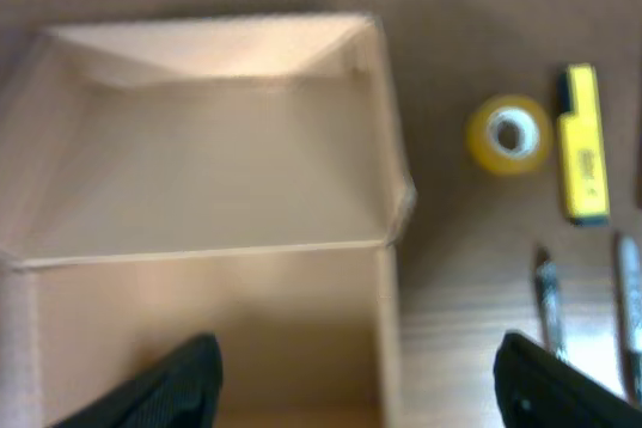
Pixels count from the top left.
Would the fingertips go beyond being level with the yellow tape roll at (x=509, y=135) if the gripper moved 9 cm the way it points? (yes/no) no
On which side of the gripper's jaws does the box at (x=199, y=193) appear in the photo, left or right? left
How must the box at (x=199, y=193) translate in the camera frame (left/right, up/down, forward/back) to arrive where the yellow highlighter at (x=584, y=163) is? 25.3 cm right, 2.6 cm up, 6.9 cm forward
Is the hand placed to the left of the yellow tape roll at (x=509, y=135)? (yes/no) yes
